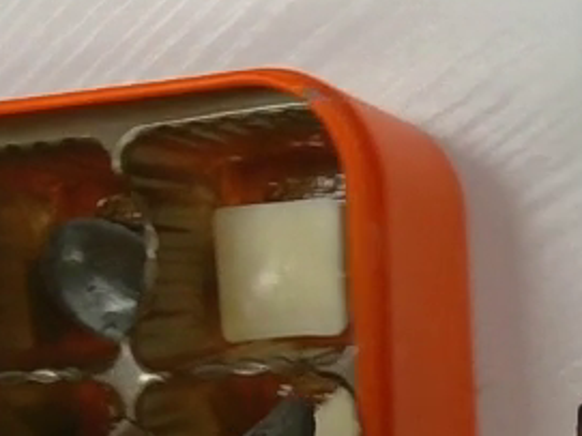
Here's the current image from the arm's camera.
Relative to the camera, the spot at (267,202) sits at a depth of 7 inches.
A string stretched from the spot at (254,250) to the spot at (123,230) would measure 1 inch.
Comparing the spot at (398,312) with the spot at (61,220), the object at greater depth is the spot at (61,220).
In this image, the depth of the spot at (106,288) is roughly 8 inches.
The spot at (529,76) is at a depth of 7 inches.
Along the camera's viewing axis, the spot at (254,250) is 7 inches out.
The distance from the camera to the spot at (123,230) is 8 inches.
